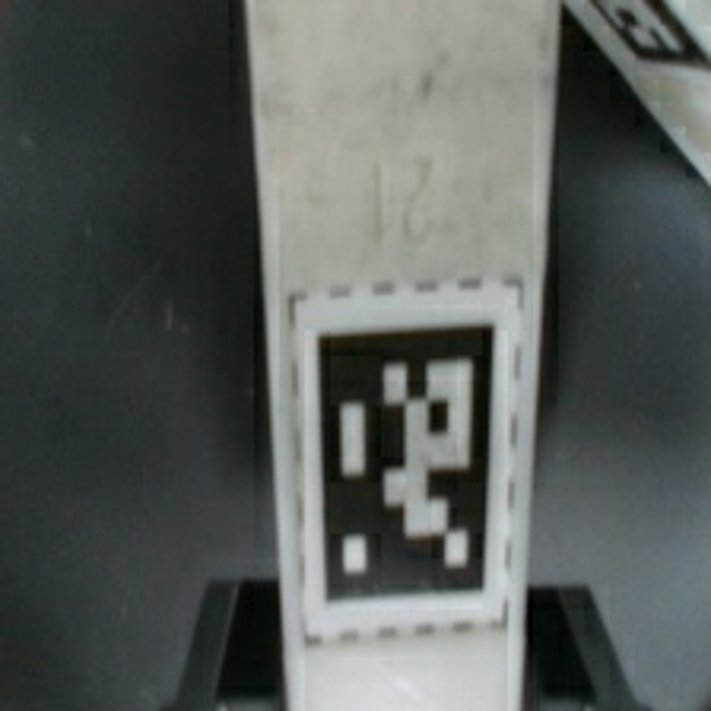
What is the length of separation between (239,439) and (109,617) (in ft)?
0.121

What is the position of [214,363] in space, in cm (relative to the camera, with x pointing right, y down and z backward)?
(-2.6, 0.1, -9.0)

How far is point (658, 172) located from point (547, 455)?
3.2 cm

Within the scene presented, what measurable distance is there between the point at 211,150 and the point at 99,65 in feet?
0.061

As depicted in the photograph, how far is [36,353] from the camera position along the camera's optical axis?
90 millimetres

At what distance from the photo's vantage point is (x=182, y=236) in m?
0.086

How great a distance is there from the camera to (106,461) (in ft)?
0.311

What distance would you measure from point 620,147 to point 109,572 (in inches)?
4.06

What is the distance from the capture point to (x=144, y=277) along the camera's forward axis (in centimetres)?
8.7

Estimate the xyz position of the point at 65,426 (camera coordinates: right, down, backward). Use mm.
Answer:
(-55, 8, -93)

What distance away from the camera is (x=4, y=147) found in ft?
0.273

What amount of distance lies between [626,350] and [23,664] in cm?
12.5

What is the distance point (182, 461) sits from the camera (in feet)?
0.309

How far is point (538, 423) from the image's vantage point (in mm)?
91

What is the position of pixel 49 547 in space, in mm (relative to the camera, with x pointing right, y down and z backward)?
(-61, 22, -99)

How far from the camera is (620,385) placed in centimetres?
8.9

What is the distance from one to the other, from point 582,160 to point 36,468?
103 millimetres

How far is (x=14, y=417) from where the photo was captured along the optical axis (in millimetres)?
93
